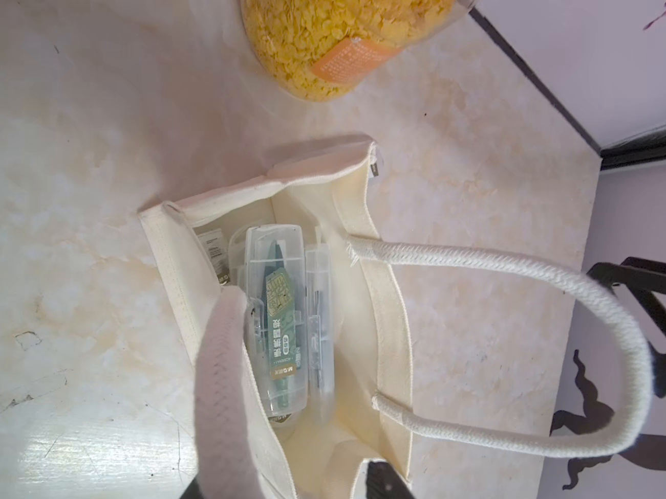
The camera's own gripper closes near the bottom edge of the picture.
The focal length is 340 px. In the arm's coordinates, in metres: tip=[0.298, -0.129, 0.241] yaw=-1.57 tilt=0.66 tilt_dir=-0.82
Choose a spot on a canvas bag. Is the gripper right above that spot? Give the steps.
Canvas bag: at (373, 322)
Going straight down, the gripper lands at: (157, 349)
Error right in the image ≈ 0.126 m
Error up in the image ≈ 0.026 m
Image right, in the arm's axes = (cos(yaw), sin(yaw)) = (cos(-1.57), sin(-1.57)) = (0.001, -1.000)
Image up, in the arm's axes = (-sin(yaw), cos(yaw)) = (1.000, 0.001)
Move = error right * image right + error up * image up = 0.126 * (0.001, -1.000) + 0.026 * (1.000, 0.001) = (0.026, -0.126) m
Goal = tip + move = (0.298, -0.129) + (0.026, -0.126) = (0.324, -0.255) m
Distance to move = sqrt(0.026^2 + (-0.126)^2) = 0.129 m
Lined up (within 0.02 m)? 0.129 >= 0.02, so no
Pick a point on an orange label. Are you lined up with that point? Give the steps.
Orange label: at (356, 56)
Going straight down, the gripper lands at: (157, 349)
Error right in the image ≈ 0.133 m
Error up in the image ≈ 0.215 m
Image right, in the arm's axes = (cos(yaw), sin(yaw)) = (cos(-1.57), sin(-1.57)) = (0.001, -1.000)
Image up, in the arm's axes = (-sin(yaw), cos(yaw)) = (1.000, 0.001)
Move = error right * image right + error up * image up = 0.133 * (0.001, -1.000) + 0.215 * (1.000, 0.001) = (0.215, -0.133) m
Goal = tip + move = (0.298, -0.129) + (0.215, -0.133) = (0.513, -0.262) m
Distance to move = sqrt(0.215^2 + (-0.133)^2) = 0.253 m
Lined up (within 0.02 m)? 0.253 >= 0.02, so no
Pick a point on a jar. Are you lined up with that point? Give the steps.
Jar: at (322, 43)
Going straight down, the gripper lands at: (157, 349)
Error right in the image ≈ 0.109 m
Error up in the image ≈ 0.223 m
Image right, in the arm's axes = (cos(yaw), sin(yaw)) = (cos(-1.57), sin(-1.57)) = (0.001, -1.000)
Image up, in the arm's axes = (-sin(yaw), cos(yaw)) = (1.000, 0.001)
Move = error right * image right + error up * image up = 0.109 * (0.001, -1.000) + 0.223 * (1.000, 0.001) = (0.223, -0.109) m
Goal = tip + move = (0.298, -0.129) + (0.223, -0.109) = (0.521, -0.238) m
Distance to move = sqrt(0.223^2 + (-0.109)^2) = 0.248 m
Lined up (within 0.02 m)? 0.248 >= 0.02, so no
